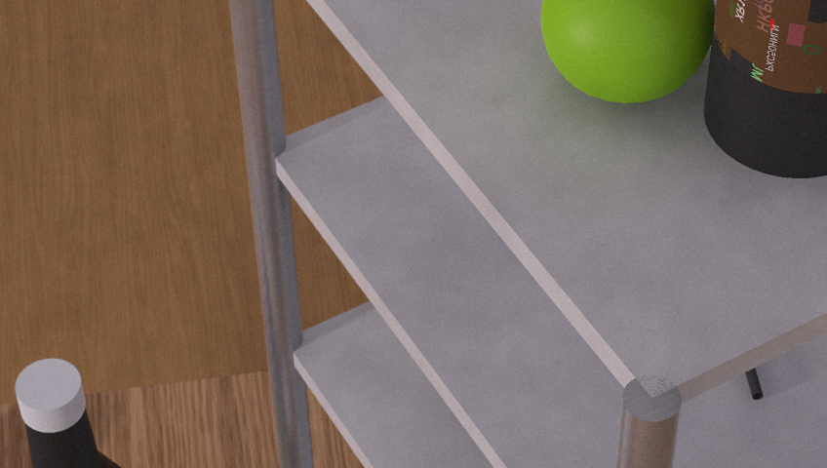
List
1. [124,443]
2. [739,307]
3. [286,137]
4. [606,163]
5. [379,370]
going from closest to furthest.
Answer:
[739,307] → [606,163] → [286,137] → [379,370] → [124,443]

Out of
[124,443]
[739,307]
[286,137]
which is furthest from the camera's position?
[124,443]

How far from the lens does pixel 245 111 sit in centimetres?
88.8

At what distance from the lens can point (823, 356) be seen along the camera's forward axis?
0.829 metres

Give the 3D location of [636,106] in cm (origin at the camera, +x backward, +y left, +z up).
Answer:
(-73.4, -7.8, 4.4)

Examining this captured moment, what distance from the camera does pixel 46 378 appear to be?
96.7 cm

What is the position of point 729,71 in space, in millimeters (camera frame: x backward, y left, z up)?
(-694, -104, 53)

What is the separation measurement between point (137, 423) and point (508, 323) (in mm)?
533

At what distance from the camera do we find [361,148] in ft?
2.982

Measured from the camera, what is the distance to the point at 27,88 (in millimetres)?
2596

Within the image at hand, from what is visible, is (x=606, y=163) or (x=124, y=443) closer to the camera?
(x=606, y=163)

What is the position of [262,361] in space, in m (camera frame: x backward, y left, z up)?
(-2.303, 0.165, -0.139)

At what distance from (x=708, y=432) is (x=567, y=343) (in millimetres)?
68

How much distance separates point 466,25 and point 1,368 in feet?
5.329

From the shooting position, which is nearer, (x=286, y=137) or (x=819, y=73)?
(x=819, y=73)

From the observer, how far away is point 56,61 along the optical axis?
2.627 metres

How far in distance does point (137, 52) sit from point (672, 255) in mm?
2009

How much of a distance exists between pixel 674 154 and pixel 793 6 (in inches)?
3.24

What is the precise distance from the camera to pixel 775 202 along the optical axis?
0.703 meters

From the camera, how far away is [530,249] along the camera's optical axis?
0.691 metres

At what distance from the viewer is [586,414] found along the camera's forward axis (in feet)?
2.662

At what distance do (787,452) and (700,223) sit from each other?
141 mm
